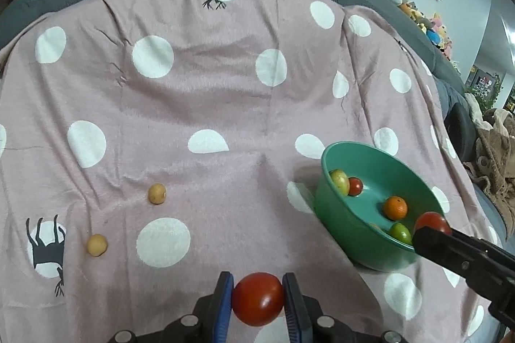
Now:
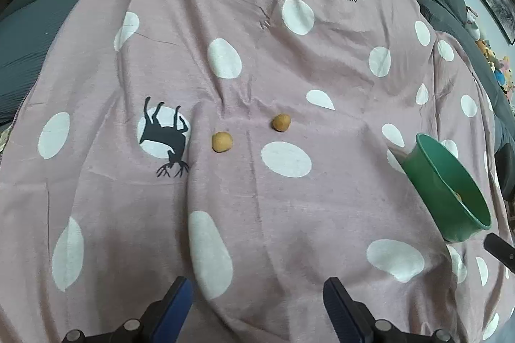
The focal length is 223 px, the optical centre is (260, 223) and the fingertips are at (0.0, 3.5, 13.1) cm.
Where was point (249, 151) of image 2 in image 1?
[125, 246]
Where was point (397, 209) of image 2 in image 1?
[304, 266]
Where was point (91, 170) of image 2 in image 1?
[9, 304]
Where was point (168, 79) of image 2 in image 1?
[40, 190]
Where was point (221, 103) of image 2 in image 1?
[94, 194]
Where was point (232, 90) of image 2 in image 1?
[99, 177]
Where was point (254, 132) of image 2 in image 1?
[131, 216]
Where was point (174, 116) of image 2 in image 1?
[54, 229]
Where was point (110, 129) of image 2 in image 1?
[13, 257]
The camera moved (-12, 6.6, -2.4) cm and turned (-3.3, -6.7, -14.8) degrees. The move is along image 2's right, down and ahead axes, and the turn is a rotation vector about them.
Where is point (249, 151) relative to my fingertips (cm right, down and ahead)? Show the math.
In image 1: (125, 246)
Lens distortion: too large to triangulate
Depth ≈ 27.2 cm
Right of the camera ≈ -1.3 cm
Down from the camera ≈ -9.1 cm
Offset = (right, down, depth) − fingertips = (-1.3, -9.1, 27.2) − (0.0, 3.5, 13.1) = (-1.3, -12.6, 14.1) cm
Between the fingers? no
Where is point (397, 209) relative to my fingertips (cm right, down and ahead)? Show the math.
In image 1: (304, 266)
Lens distortion: too large to triangulate
Depth ≈ 25.7 cm
Right of the camera ≈ 18.4 cm
Down from the camera ≈ -1.9 cm
Offset = (right, down, depth) − fingertips = (18.4, -1.9, 25.7) − (0.0, 3.5, 13.1) = (18.4, -5.4, 12.6) cm
Between the fingers? no
